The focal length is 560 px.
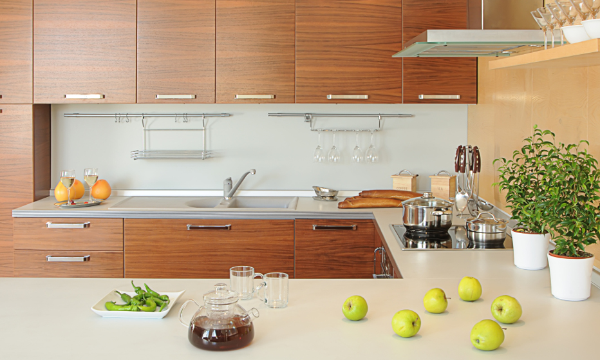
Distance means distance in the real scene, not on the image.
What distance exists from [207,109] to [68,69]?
36.5 inches

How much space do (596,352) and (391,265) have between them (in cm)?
113

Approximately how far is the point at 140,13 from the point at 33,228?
1.48 m

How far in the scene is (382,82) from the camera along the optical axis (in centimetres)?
357

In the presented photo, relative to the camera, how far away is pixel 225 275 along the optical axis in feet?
11.1

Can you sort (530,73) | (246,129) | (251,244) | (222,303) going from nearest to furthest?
(222,303)
(530,73)
(251,244)
(246,129)

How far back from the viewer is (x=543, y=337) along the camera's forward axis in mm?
1353

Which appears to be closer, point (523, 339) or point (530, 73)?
point (523, 339)

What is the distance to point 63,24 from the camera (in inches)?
140

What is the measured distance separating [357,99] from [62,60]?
1880 mm

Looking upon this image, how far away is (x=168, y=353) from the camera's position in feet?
4.13

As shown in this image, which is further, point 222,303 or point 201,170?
point 201,170

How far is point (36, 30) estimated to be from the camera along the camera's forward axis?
11.7 feet

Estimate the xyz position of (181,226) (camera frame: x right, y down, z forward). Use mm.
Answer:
(-714, 279, 3380)

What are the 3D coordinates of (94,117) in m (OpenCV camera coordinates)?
(-1.45, -0.44, 4.00)

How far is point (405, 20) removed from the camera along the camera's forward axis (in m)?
3.55

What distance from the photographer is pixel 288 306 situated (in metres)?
1.58

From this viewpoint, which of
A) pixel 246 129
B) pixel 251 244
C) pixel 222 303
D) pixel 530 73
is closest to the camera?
pixel 222 303

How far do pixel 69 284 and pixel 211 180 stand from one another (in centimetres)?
225

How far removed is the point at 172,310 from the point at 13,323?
396 millimetres

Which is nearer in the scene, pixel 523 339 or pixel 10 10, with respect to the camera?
pixel 523 339

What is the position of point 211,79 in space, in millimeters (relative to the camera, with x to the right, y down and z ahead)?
(-561, -637, 3573)

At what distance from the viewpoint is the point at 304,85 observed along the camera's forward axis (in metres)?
3.58
